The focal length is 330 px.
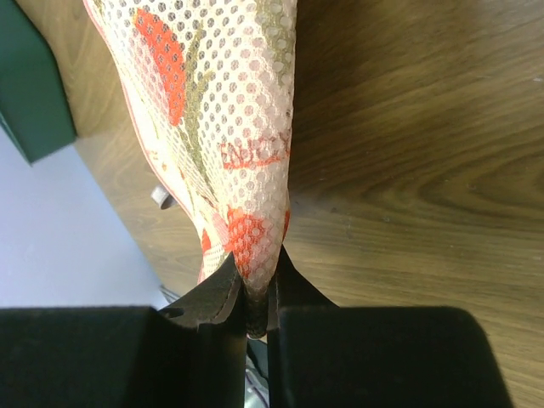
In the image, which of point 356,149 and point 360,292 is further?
point 360,292

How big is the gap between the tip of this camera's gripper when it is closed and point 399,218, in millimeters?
65

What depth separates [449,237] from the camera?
0.138 metres

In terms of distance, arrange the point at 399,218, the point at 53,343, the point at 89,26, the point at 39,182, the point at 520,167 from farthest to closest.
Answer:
the point at 39,182 > the point at 89,26 > the point at 399,218 > the point at 520,167 > the point at 53,343

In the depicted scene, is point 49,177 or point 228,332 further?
point 49,177

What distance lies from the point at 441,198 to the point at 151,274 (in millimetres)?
746

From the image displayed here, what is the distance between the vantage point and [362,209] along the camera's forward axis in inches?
6.56

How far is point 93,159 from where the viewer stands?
1.842 feet

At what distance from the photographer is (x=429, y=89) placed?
0.113 meters

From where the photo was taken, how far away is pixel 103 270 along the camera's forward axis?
2.333ft

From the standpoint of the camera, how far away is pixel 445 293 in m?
0.156

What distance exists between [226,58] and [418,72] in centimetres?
6.5

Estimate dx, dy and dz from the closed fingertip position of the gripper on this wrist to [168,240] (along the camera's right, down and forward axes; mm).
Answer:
(-146, 30, 331)

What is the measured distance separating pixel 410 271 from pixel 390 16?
11.4 centimetres

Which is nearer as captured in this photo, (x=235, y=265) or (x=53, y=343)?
(x=53, y=343)

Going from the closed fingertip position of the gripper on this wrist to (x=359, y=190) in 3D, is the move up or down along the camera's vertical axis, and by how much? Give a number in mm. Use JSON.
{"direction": "up", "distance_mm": 27}

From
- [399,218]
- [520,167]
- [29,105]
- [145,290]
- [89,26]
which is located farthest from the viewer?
[145,290]

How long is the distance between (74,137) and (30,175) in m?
0.171

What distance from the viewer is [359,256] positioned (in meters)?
0.187

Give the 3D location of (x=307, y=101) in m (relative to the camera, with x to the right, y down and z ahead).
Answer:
(0.015, -0.049, 0.156)

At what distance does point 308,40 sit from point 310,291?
0.104m

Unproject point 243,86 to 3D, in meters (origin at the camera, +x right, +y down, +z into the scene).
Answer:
(-0.009, -0.033, 0.092)

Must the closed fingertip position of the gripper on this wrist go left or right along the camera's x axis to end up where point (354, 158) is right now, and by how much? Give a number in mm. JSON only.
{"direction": "right", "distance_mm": 43}

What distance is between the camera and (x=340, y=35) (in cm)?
12.6

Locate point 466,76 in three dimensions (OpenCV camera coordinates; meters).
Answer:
(0.060, -0.040, 0.103)

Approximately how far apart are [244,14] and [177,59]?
0.037m

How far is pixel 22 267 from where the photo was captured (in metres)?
0.629
